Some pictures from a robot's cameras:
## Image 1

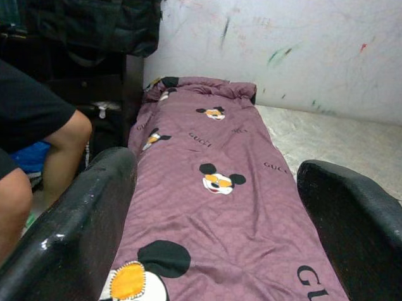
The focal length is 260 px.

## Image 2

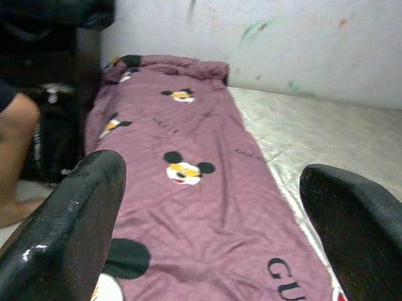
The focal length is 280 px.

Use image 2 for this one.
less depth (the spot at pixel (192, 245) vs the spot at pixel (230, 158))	the spot at pixel (192, 245)
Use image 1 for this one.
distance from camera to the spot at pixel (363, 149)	118 cm
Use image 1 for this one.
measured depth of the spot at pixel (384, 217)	6 cm
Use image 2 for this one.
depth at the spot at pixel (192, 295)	46 cm
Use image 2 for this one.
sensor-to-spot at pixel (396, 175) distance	98 cm
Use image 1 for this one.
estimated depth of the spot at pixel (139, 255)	51 cm
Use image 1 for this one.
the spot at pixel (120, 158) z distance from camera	9 cm
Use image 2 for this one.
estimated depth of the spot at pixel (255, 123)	114 cm
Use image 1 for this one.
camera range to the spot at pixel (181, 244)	54 cm
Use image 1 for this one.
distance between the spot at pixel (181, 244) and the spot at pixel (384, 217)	52 cm
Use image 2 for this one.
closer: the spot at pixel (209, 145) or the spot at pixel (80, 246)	the spot at pixel (80, 246)
